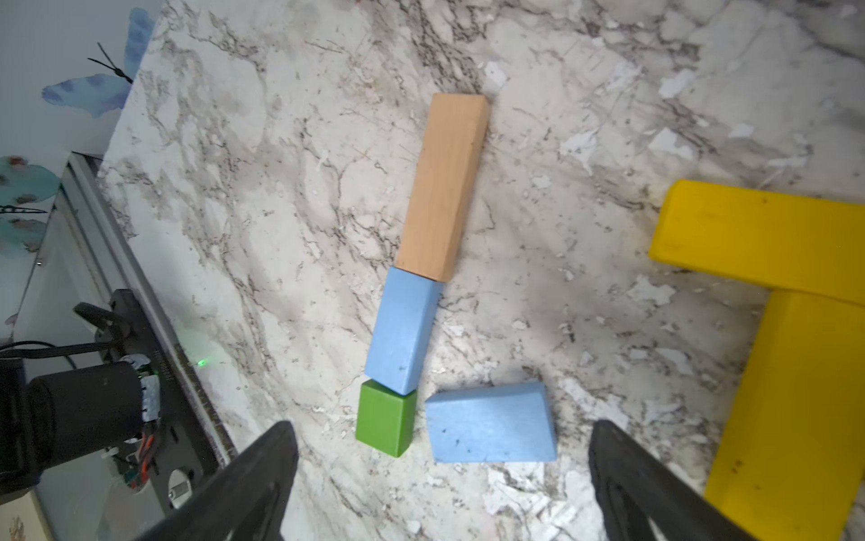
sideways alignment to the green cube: left: 3 cm
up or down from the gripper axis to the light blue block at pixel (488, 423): down
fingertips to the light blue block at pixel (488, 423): 6 cm
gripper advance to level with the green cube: 5 cm
